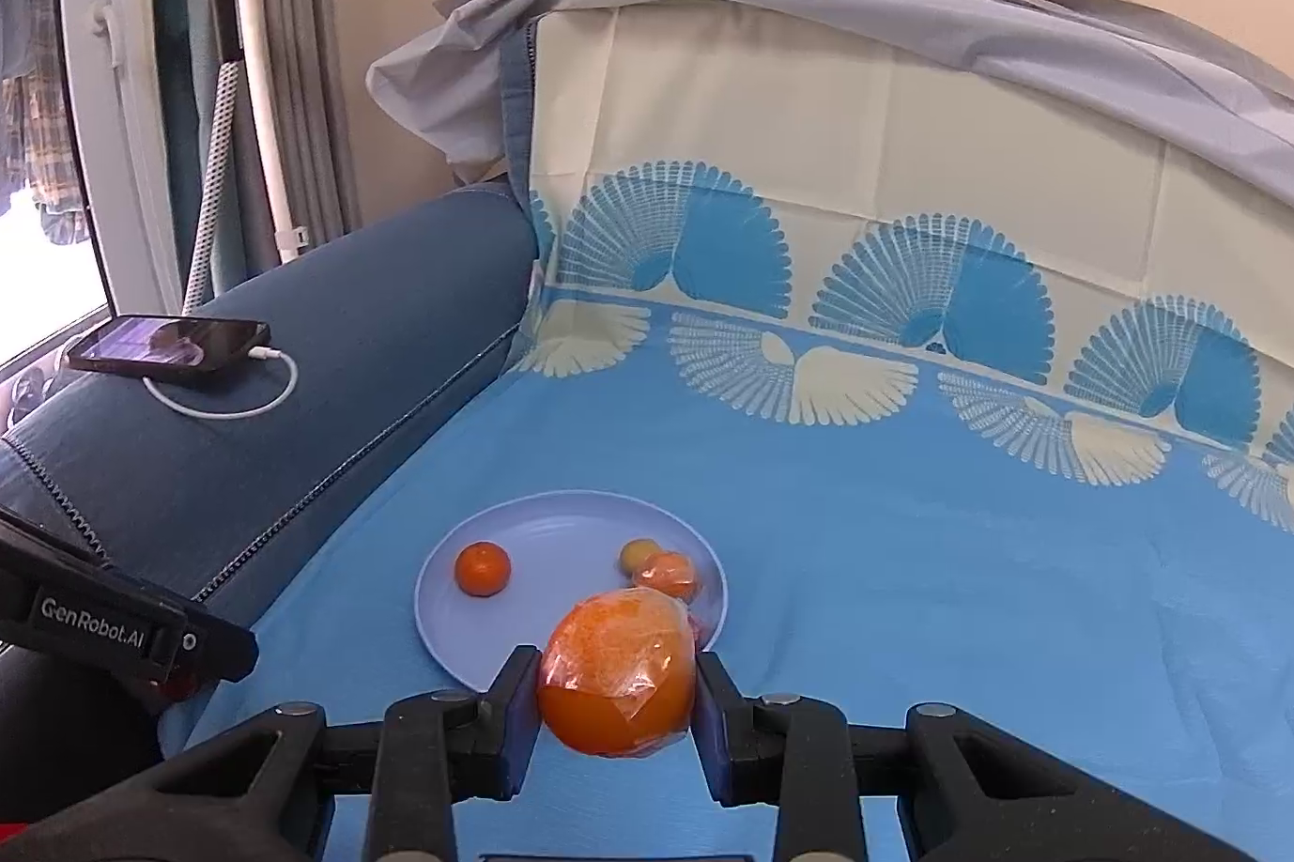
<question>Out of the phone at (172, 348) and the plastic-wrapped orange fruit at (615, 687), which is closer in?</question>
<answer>the plastic-wrapped orange fruit</answer>
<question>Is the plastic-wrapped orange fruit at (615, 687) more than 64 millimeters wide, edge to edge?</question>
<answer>nope</answer>
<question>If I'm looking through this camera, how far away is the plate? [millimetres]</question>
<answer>around 510 millimeters</answer>
